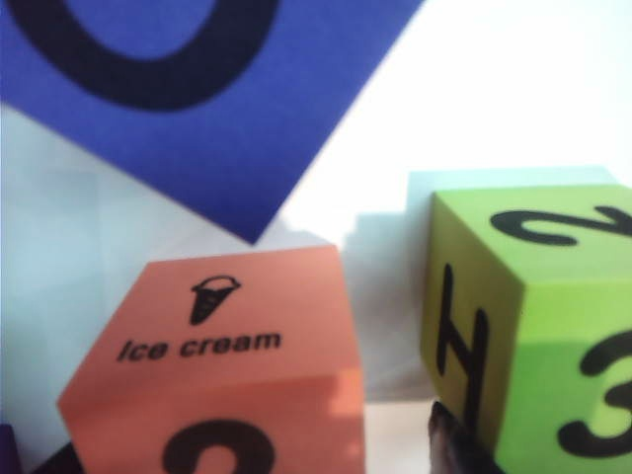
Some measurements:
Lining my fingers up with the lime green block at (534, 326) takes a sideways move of 4.3 cm right.
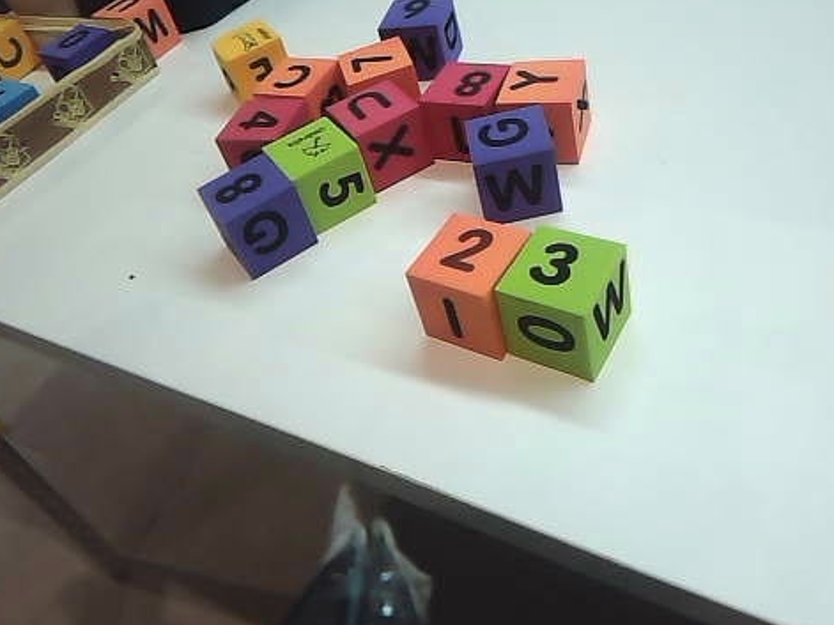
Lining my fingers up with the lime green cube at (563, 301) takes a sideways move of 6.3 cm right.
